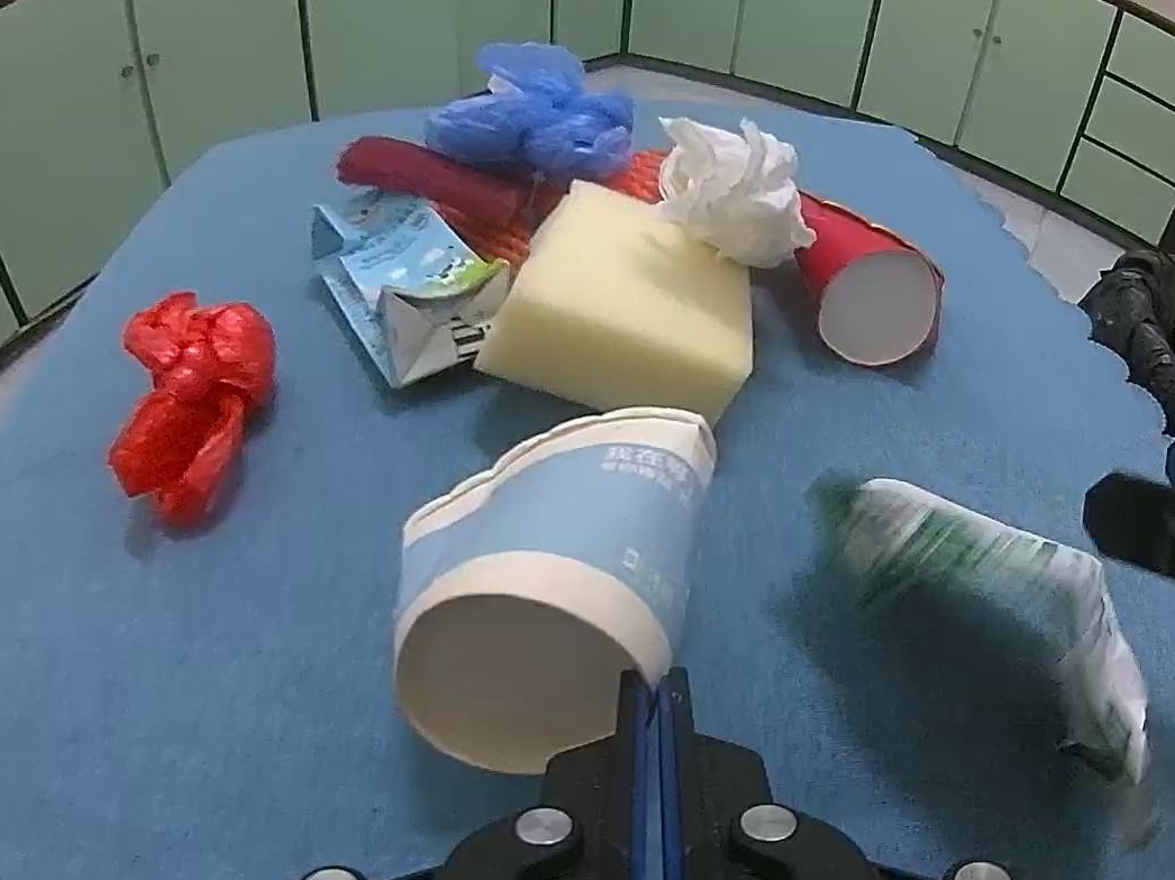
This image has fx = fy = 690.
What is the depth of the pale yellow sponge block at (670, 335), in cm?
20.6
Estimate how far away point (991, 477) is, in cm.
23.0
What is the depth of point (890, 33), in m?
1.65
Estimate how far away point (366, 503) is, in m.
0.20
